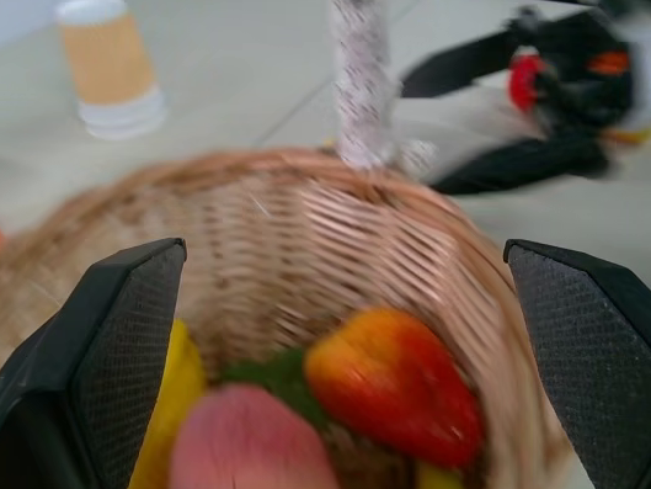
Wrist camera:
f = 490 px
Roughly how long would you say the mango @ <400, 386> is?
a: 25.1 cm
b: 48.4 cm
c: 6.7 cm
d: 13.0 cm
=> c
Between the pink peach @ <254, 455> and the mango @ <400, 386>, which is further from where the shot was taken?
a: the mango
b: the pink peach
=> a
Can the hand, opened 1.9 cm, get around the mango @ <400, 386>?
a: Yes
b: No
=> b
